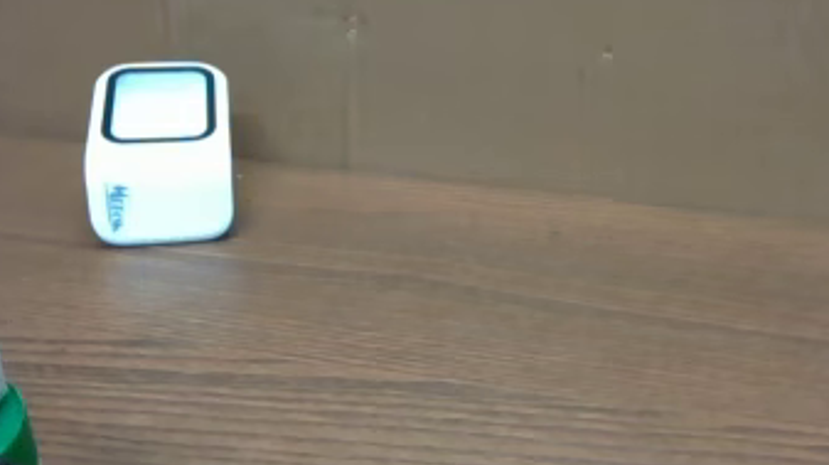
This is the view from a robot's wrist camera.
the depth at the green lid at pixel (x=3, y=436)?
approx. 24.3 centimetres
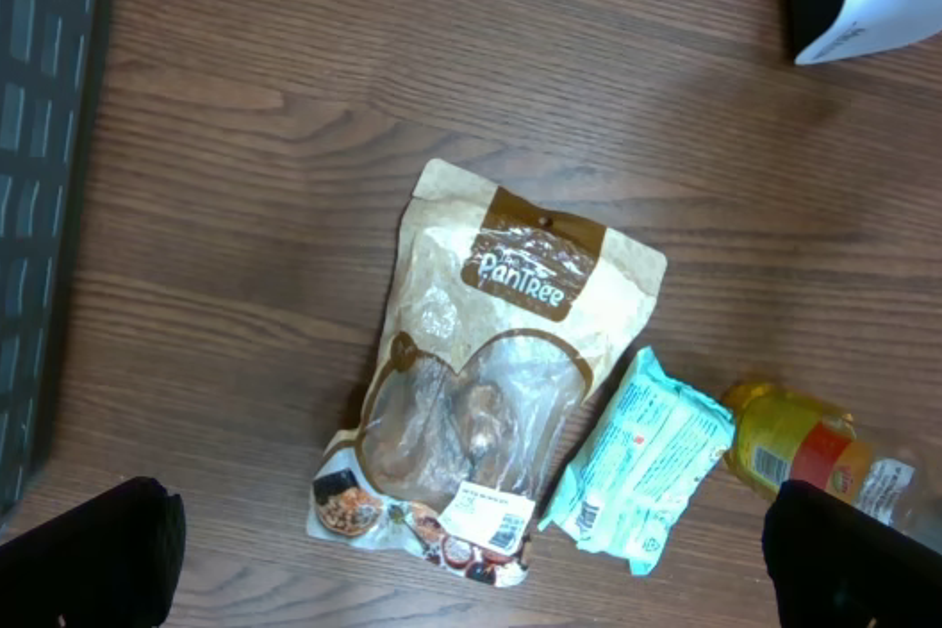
the depth at the teal packet at pixel (x=655, y=446)?
approx. 33.9 centimetres
